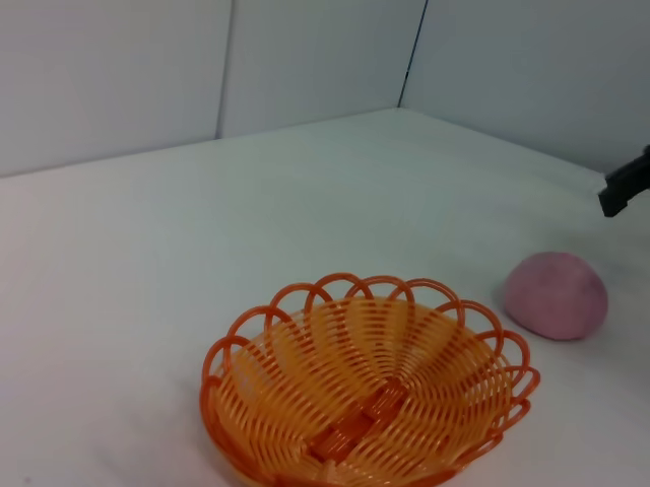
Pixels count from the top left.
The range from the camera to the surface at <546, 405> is 0.332m.
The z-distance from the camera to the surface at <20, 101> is 0.429m.
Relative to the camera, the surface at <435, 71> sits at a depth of 0.852m.
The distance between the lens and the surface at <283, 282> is 0.392m.
